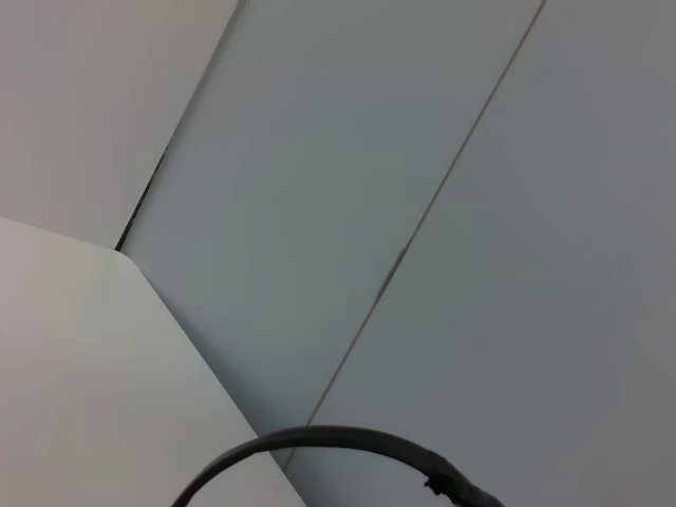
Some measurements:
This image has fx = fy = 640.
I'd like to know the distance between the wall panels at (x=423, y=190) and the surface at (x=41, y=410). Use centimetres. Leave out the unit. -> 31.7
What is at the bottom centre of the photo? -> a curved black cable
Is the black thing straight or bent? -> It is bent into an arch.
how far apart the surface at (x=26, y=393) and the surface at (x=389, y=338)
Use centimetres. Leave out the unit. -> 25.9
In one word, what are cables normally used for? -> Wiring
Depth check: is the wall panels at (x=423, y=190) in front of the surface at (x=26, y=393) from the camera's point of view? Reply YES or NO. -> NO
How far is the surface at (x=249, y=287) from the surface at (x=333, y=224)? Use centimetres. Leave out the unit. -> 11.9
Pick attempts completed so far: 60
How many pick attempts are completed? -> 60 pick attempts have been completed so far.
